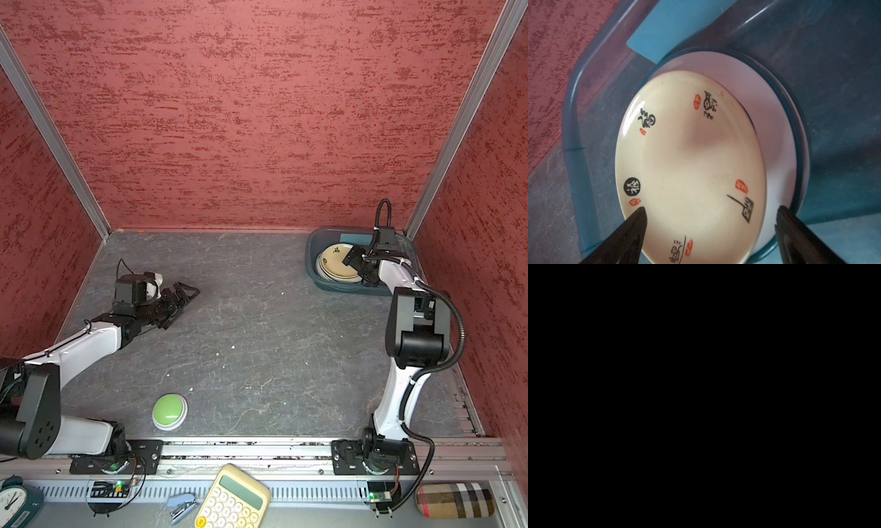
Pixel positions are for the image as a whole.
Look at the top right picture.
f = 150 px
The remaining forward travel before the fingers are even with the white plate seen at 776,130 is 3.0 centimeters.
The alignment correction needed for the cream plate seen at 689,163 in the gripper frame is 1.5 centimeters to the left and 0.5 centimeters up.
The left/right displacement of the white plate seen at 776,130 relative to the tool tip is 4.7 centimeters to the right.
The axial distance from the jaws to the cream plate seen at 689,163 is 4.5 centimeters.
